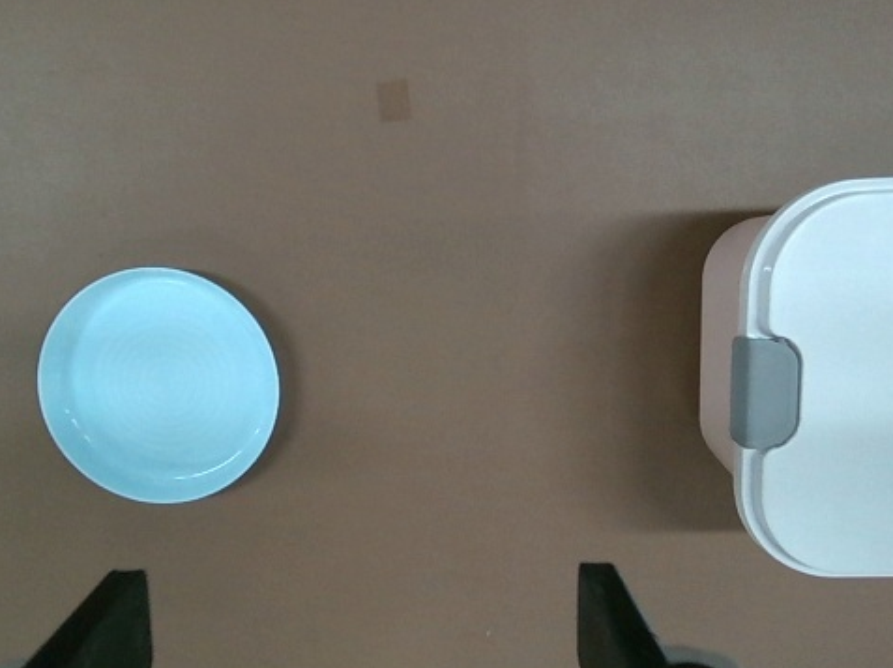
i need the depth for the light blue plate Answer: The light blue plate sits 22.3 inches from the camera.
Is the light blue plate's width under 18 inches? Answer: yes
